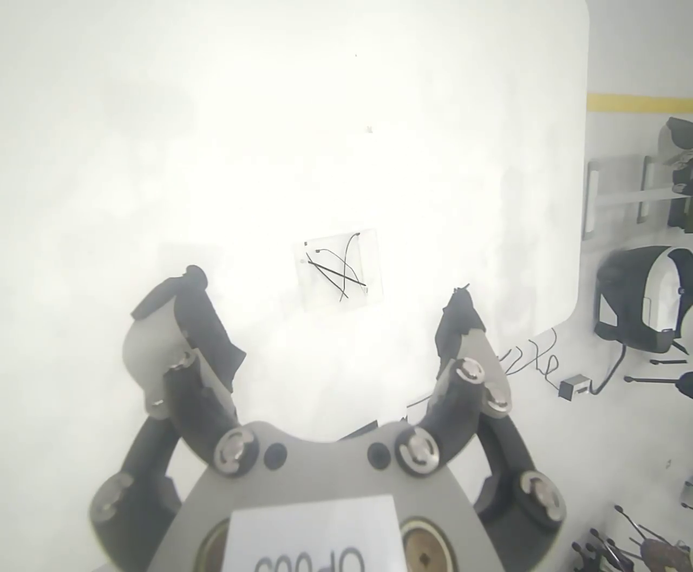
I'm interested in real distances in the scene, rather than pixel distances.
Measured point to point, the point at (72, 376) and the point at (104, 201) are 6.7 inches apart.
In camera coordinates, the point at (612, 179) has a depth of 61.3 inches.
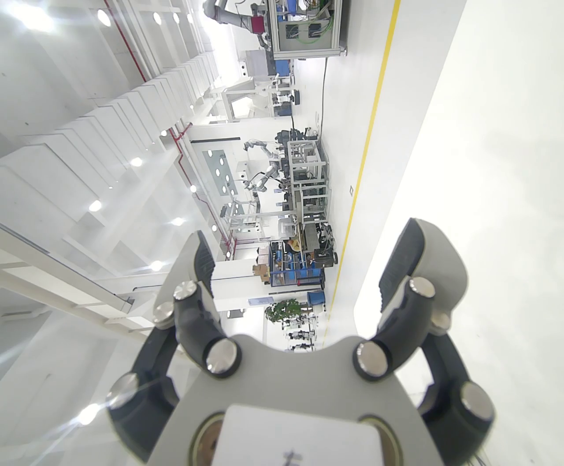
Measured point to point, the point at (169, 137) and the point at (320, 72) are 180.5 inches apart.
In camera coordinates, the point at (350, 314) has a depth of 128.1 inches.
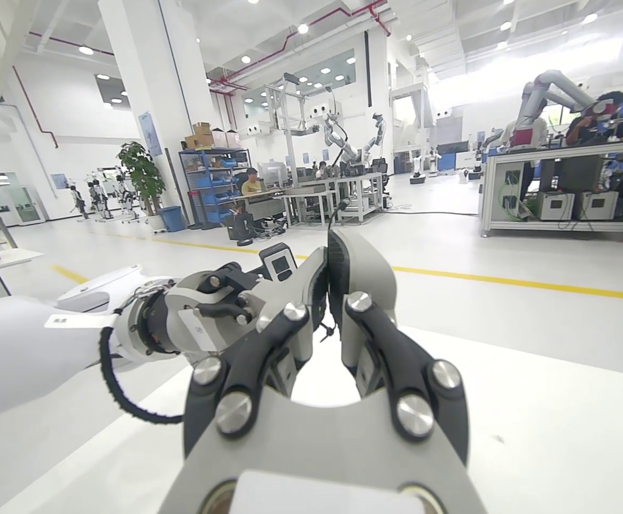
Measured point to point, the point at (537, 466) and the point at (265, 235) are 150.0 inches apart.
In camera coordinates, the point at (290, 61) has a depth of 235.0 inches.
